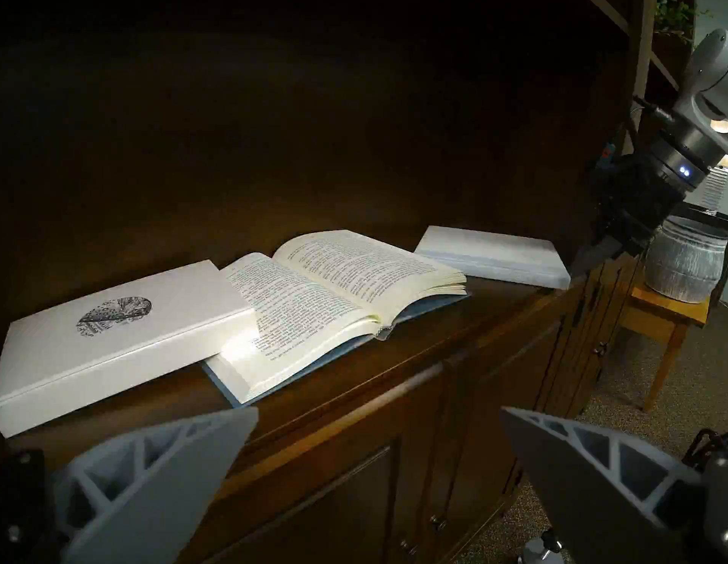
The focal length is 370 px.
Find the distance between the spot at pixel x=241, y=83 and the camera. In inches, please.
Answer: 17.4 in.
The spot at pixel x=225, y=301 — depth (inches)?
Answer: Depth: 14.0 in.
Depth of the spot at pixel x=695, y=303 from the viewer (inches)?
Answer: 47.0 in or so.
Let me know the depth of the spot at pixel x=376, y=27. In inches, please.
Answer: Its depth is about 21.0 in.
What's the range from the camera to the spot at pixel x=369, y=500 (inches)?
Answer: I'd say 14.5 in.
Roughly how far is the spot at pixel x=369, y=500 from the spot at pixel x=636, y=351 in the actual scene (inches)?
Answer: Best guess: 75.2 in.
